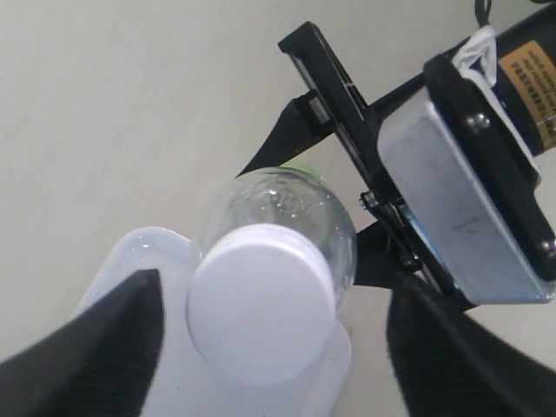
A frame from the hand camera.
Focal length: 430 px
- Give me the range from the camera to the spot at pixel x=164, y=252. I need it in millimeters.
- 322 millimeters or so.
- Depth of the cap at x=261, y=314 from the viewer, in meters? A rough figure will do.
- Depth: 0.11 meters.
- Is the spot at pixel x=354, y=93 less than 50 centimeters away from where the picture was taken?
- Yes.
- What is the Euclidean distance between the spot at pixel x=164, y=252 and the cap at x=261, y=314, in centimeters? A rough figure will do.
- Approximately 23 centimeters.
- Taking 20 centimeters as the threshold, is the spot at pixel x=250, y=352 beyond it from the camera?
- No.
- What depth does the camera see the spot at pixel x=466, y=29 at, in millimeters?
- The spot at pixel x=466, y=29 sits about 381 millimeters away.
